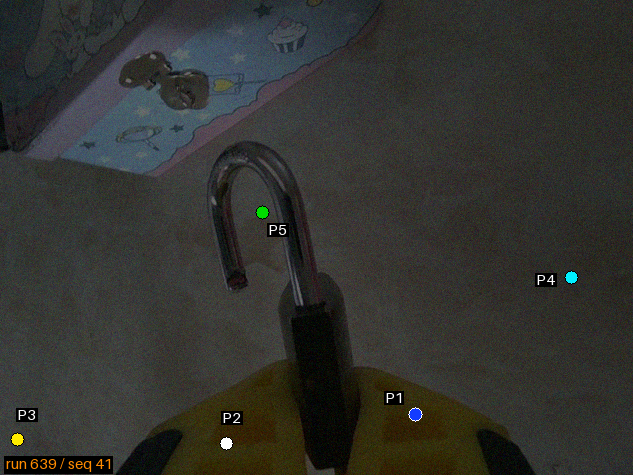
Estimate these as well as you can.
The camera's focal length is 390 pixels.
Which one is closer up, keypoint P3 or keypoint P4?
keypoint P4

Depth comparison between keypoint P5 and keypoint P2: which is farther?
keypoint P5

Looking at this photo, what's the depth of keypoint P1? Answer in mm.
around 69 millimetres

